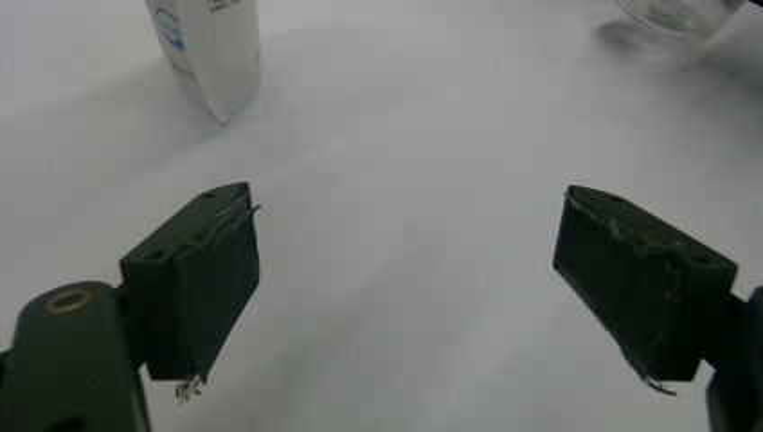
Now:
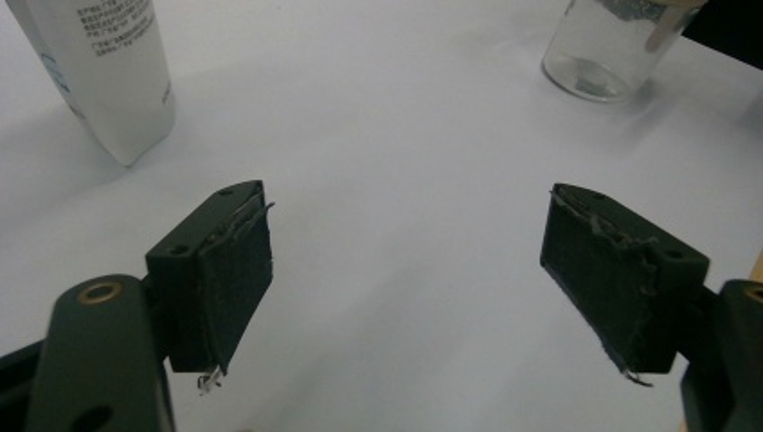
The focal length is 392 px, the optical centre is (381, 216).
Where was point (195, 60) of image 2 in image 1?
[273, 19]
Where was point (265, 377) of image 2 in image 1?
[370, 330]
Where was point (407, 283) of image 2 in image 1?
[494, 252]
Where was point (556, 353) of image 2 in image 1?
hidden
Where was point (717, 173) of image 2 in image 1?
out of view
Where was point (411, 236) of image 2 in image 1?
[495, 207]
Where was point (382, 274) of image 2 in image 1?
[470, 242]
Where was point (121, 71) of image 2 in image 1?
[228, 28]
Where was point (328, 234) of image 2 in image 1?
[417, 201]
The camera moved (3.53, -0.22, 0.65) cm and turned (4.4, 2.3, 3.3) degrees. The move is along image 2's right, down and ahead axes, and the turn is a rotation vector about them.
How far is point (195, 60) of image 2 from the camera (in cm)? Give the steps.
In image 1: (273, 19)
Lens distortion: small
Corrected for the turn = (273, 19) rotated by (-4.4, -2.3, -3.3) degrees = (250, 60)
Shift in x = 250 - 195 = 55 px
Pixels from centre = 250 - 381 = -131 px
Depth = (focal length × move right - pixels from centre × move ahead) / shift = (392 × 3.53 - (-131) × 0.65) / 55 = (1383.76 - (-85.15)) / 55 = 1468.91 / 55 = 26.7 cm
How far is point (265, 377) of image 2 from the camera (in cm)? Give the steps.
In image 1: (370, 330)
Lens distortion: small
Corrected for the turn = (370, 330) rotated by (-4.4, -2.3, -3.3) degrees = (361, 365)
Shift in x = 361 - 265 = 96 px
Pixels from centre = 361 - 381 = -20 px
Depth = (focal length × move right - pixels from centre × move ahead) / shift = (392 × 3.53 - (-20) × 0.65) / 96 = (1383.76 - (-13)) / 96 = 1396.76 / 96 = 14.5 cm
